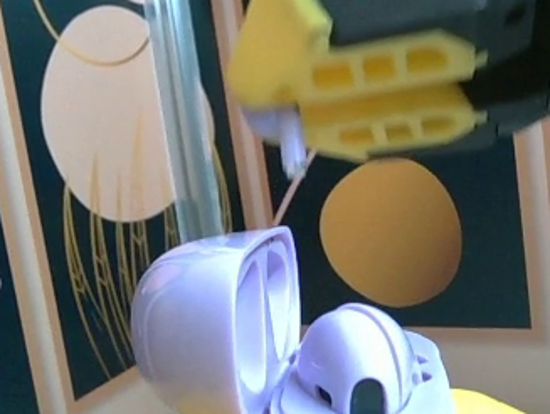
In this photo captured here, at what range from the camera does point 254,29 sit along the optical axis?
171 millimetres

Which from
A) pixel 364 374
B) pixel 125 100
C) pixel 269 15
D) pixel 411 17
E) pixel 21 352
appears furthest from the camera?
pixel 125 100

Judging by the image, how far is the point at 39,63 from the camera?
2.309 ft

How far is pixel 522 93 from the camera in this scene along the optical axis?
6.87 inches

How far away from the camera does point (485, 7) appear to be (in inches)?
5.52

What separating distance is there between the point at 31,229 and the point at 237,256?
25.80 inches

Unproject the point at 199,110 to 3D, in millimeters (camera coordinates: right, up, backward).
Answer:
(-95, 124, -862)

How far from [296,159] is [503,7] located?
0.06 m

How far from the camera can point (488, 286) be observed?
0.73 meters

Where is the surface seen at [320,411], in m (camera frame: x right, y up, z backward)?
(0.005, -0.021, -0.068)

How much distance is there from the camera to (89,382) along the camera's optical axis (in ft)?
2.43

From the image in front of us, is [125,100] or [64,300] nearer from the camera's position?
[64,300]

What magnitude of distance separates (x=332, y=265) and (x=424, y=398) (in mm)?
758

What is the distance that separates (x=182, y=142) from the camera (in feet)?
2.85

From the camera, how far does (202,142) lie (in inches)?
34.10

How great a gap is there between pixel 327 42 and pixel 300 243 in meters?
0.69

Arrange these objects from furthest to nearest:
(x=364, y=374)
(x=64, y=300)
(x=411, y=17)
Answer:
1. (x=64, y=300)
2. (x=411, y=17)
3. (x=364, y=374)

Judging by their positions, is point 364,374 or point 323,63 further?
point 323,63

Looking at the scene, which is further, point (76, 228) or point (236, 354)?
point (76, 228)

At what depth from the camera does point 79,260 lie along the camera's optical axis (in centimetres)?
73.8

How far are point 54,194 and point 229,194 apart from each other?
23.5 centimetres

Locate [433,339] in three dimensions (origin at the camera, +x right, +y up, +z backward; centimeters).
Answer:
(18.7, -15.6, -77.6)
